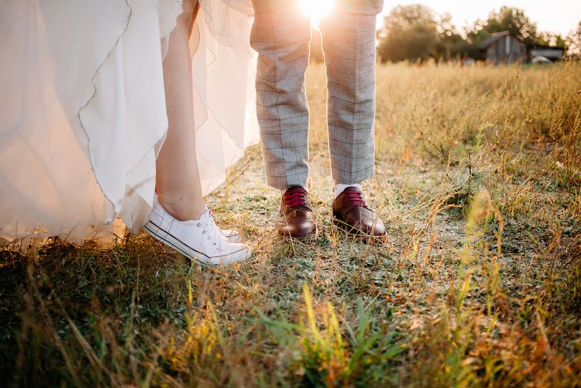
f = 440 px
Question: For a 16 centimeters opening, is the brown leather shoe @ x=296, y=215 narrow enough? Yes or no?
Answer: Yes

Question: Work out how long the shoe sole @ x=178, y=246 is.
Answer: Approximately 23.7 centimeters

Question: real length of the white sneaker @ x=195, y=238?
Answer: Approximately 24.5 centimeters

